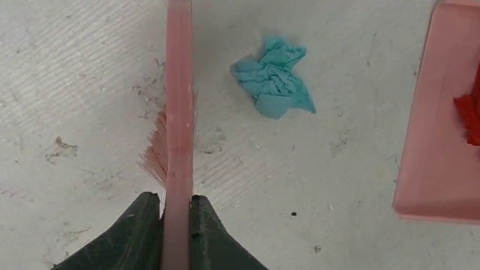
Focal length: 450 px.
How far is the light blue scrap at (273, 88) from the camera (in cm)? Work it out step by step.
True size ≈ 4.9 cm
Opposite edges: (265, 39), (278, 117)
Size in pixels = √((278 - 265)² + (117 - 39)²) = 79 px
Distance = focal length × true size / size in pixels = 450 × 4.9 / 79 = 27.9 cm
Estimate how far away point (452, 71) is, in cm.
29.3
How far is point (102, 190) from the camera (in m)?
0.296
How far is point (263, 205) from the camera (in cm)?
30.8
